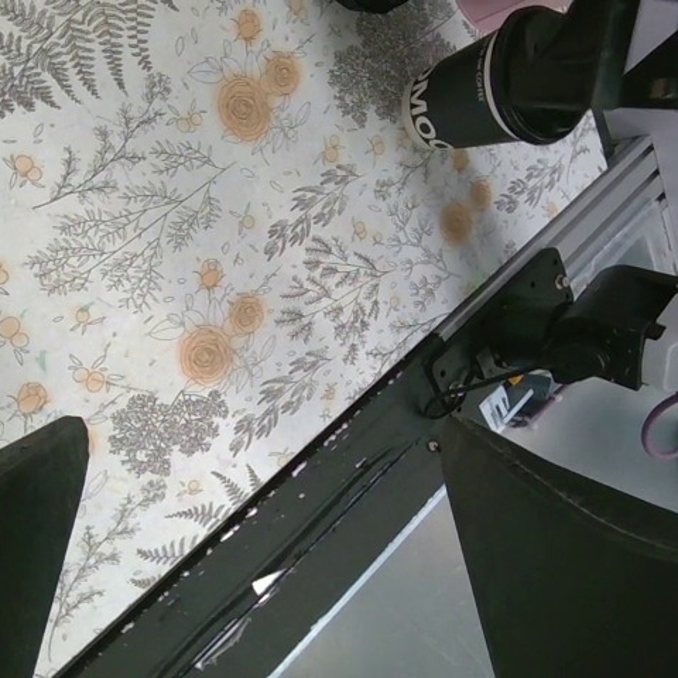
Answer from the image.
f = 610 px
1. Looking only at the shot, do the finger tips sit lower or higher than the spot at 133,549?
higher
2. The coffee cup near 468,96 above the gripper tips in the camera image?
yes
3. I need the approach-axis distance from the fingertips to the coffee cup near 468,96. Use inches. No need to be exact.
13 inches
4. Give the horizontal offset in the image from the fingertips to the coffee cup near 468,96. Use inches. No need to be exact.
5 inches to the right
